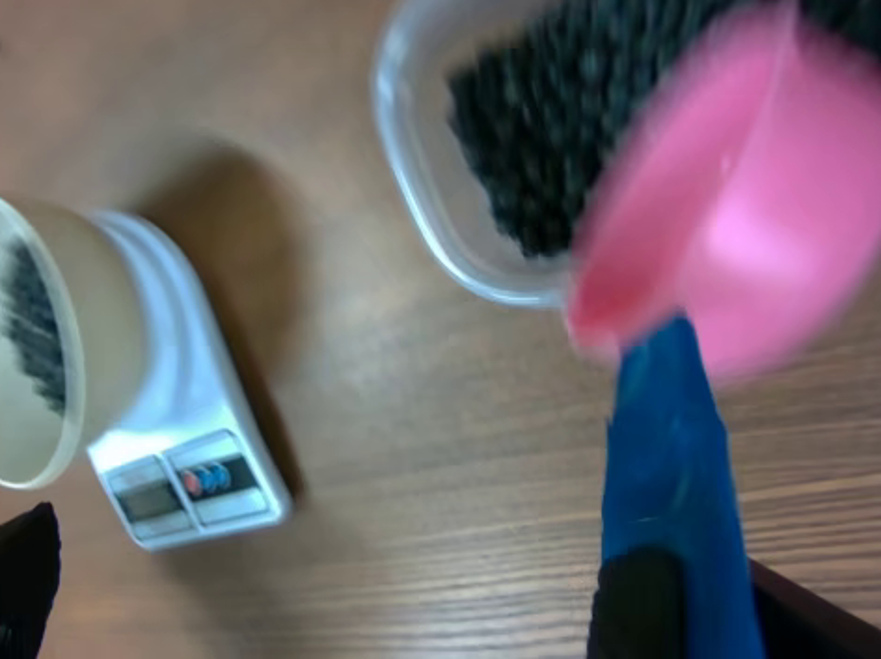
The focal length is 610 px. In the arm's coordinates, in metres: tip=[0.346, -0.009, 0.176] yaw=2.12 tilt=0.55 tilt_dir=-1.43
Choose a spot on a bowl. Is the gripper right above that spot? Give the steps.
Bowl: pixel (17, 442)
Where the gripper would land: (578, 318)
Gap right in the image: about -0.310 m
Gap up in the image: about -0.098 m
Image right, in the arm's axes = (cos(yaw), sin(yaw)) = (cos(2.12), sin(2.12)) = (-0.522, 0.853)
Image up, in the arm's axes = (-sin(yaw), cos(yaw)) = (-0.853, -0.522)
Move = gap right * image right + gap up * image up = -0.310 * (-0.522, 0.853) + (-0.098) * (-0.853, -0.522) = (0.245, -0.213) m
Goal = tip + move = (0.346, -0.009) + (0.245, -0.213) = (0.591, -0.222) m
Distance to move = sqrt(0.245^2 + (-0.213)^2) = 0.325 m
Lined up (within 0.02 m)? 0.325 >= 0.02, so no
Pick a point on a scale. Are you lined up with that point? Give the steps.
Scale: pixel (196, 490)
Where the gripper would land: (578, 318)
Gap right in the image: about -0.218 m
Gap up in the image: about -0.132 m
Image right, in the arm's axes = (cos(yaw), sin(yaw)) = (cos(2.12), sin(2.12)) = (-0.522, 0.853)
Image up, in the arm's axes = (-sin(yaw), cos(yaw)) = (-0.853, -0.522)
Move = gap right * image right + gap up * image up = -0.218 * (-0.522, 0.853) + (-0.132) * (-0.853, -0.522) = (0.226, -0.117) m
Goal = tip + move = (0.346, -0.009) + (0.226, -0.117) = (0.572, -0.126) m
Distance to move = sqrt(0.226^2 + (-0.117)^2) = 0.254 m
Lined up (within 0.02 m)? 0.254 >= 0.02, so no
